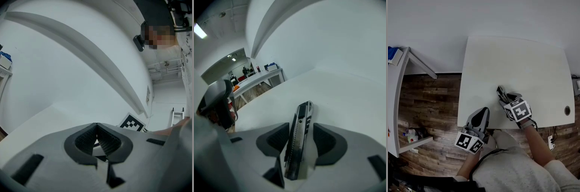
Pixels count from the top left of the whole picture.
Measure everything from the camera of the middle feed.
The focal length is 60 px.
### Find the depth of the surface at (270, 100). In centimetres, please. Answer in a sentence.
The camera sees the surface at (270, 100) at a depth of 23.2 cm.

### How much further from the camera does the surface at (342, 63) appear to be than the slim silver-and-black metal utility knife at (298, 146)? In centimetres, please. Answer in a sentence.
Relative to the camera, the surface at (342, 63) is deeper than the slim silver-and-black metal utility knife at (298, 146) by 16.2 cm.

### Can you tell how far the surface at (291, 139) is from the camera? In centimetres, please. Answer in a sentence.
The estimated depth of the surface at (291, 139) from the camera is 9.3 cm.

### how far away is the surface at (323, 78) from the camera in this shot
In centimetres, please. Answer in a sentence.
The depth of the surface at (323, 78) is 25.7 cm.

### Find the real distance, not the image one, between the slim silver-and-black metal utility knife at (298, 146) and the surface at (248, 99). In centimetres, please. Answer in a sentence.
The real-world distance between the slim silver-and-black metal utility knife at (298, 146) and the surface at (248, 99) is approximately 282.0 cm.

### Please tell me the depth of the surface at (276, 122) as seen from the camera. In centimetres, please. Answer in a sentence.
Judging by eye, the surface at (276, 122) is 14.6 cm from the camera.

